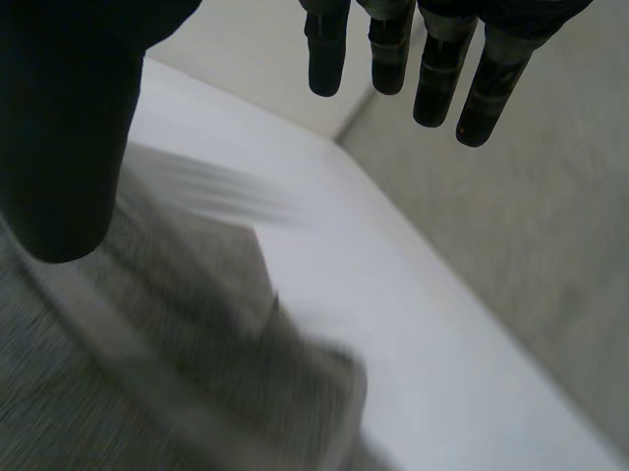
* **the towel at pixel (178, 335) z-depth:** 0.243 m
* **the surface at (401, 228) depth from viewpoint:** 0.761 m
* **the surface at (270, 29) camera distance:** 0.675 m
* **camera-to-surface at (580, 362) distance:** 0.547 m
* **range to the surface at (25, 274):** 0.210 m
* **depth to the surface at (200, 119):** 0.521 m
